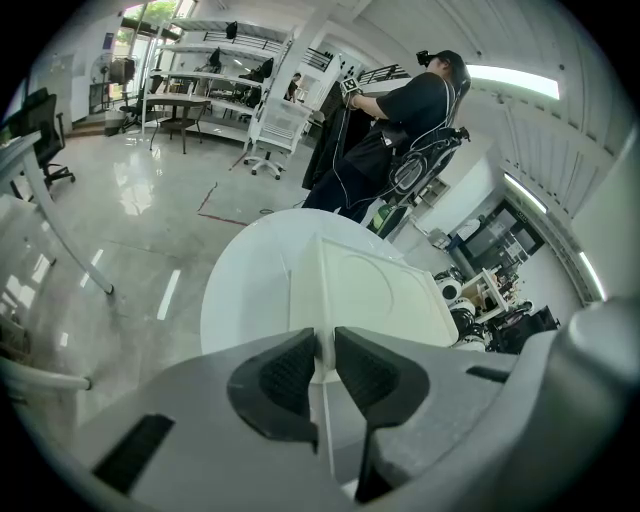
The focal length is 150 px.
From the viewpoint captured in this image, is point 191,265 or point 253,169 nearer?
point 191,265

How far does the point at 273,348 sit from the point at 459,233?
5.436 m

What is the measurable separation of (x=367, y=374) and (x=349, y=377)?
0.025m

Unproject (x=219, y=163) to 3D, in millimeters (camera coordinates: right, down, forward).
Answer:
(-1269, -1128, 1492)

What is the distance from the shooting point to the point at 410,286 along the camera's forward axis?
0.212 m

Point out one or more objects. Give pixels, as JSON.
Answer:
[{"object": "glossy floor", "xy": [150, 220]}]

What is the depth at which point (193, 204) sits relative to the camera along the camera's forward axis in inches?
39.21

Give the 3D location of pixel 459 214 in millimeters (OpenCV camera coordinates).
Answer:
(3760, -1091, 3212)

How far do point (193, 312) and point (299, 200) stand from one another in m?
1.509

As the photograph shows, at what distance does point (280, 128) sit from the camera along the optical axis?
4.504 feet

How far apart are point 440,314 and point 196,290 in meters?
1.025

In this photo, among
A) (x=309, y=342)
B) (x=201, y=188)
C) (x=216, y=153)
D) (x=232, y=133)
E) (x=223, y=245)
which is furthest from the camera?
(x=232, y=133)

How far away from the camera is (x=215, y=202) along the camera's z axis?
1124 mm

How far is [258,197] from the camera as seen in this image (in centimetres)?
142.2

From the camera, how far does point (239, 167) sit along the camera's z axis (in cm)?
161.1

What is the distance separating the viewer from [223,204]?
1.155 metres

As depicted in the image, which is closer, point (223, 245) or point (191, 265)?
point (191, 265)

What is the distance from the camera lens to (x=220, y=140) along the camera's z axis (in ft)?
6.210
